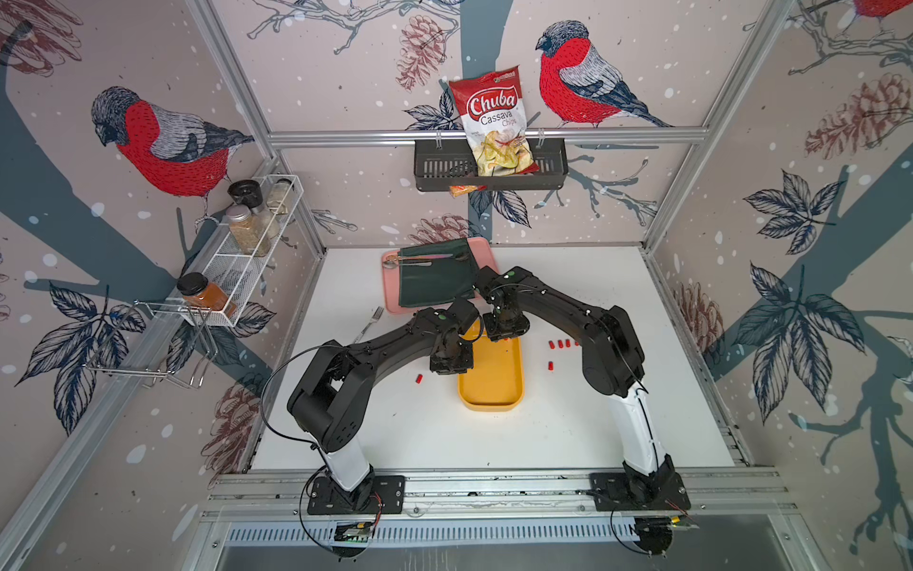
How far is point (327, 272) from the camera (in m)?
1.178
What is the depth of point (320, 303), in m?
1.082
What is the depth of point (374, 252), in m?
1.224
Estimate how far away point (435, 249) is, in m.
1.224
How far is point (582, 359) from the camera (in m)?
0.589
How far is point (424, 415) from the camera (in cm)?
86.2
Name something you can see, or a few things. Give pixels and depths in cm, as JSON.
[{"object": "long gold colourful spoon", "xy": [392, 256], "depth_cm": 120.7}, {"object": "fork with white handle", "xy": [376, 315], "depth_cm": 105.2}, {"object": "dark green cloth napkin", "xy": [416, 283], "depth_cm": 112.2}, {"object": "small silver spoon", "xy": [388, 263], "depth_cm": 116.6}]
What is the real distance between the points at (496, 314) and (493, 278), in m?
0.087
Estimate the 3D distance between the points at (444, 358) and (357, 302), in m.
0.452
